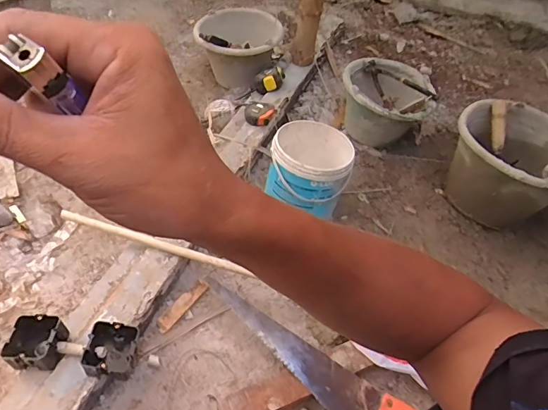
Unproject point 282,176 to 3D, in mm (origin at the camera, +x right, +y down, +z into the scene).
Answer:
(18, -60, 866)

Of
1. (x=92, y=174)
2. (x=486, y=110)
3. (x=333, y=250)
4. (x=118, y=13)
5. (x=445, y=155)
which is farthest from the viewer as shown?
(x=118, y=13)

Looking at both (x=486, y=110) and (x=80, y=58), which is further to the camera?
(x=486, y=110)

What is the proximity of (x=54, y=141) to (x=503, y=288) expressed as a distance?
921 millimetres

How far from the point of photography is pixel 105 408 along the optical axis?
0.653 metres

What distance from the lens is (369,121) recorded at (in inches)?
43.47

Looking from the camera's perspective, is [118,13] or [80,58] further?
[118,13]

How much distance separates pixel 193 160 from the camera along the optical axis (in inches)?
7.31

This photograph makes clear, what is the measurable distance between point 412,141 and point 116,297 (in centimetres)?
89.5

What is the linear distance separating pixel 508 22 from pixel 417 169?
1851 mm

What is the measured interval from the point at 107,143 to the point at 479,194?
37.69 inches

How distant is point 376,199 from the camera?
1.048 metres

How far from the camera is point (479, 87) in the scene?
1.643m

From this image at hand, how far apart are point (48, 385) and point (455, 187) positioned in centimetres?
92.3

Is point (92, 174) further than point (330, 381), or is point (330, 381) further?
point (330, 381)

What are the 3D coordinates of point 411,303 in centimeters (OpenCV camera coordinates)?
(9.8, 7.1, 29.9)

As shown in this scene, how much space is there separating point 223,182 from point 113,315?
58.7cm

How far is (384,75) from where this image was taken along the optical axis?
1.166 metres

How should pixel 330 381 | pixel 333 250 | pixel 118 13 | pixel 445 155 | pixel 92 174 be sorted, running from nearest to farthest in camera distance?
pixel 92 174 < pixel 333 250 < pixel 330 381 < pixel 445 155 < pixel 118 13

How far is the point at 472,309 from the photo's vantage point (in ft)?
1.021

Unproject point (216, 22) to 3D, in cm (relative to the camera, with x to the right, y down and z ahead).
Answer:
(-17.6, -56.4, 126.6)

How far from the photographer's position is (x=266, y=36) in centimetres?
122.5

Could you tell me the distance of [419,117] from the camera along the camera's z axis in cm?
103.3
